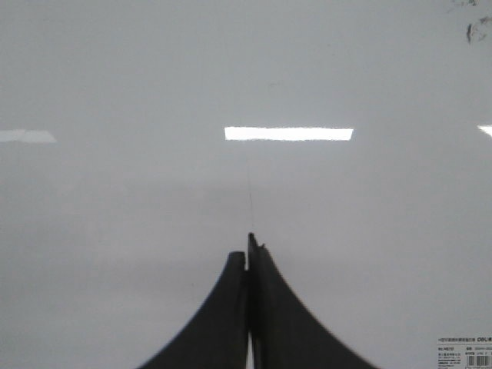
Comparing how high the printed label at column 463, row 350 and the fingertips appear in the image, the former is lower.
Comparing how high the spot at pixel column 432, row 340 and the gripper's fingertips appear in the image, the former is lower.
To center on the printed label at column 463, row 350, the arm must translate right.
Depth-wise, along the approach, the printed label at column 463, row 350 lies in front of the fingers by 13 centimeters.
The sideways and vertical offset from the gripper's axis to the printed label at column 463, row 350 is 17 centimeters right and 16 centimeters down.
